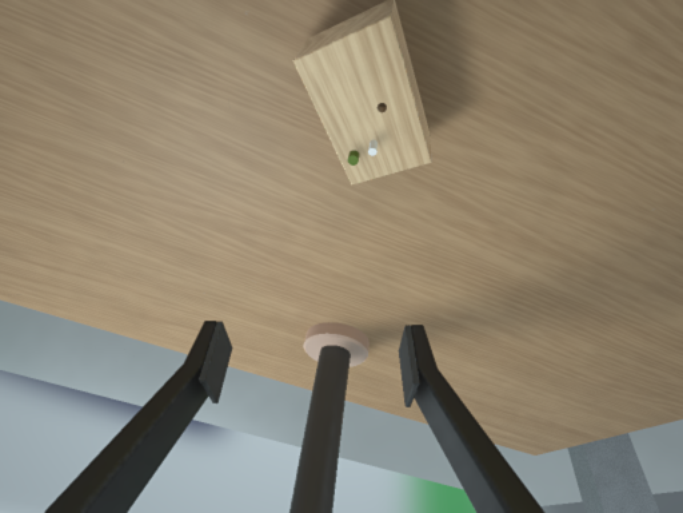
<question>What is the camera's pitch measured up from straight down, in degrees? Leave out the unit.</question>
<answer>47</answer>
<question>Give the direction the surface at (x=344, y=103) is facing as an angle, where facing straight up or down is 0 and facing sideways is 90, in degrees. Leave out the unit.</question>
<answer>0</answer>
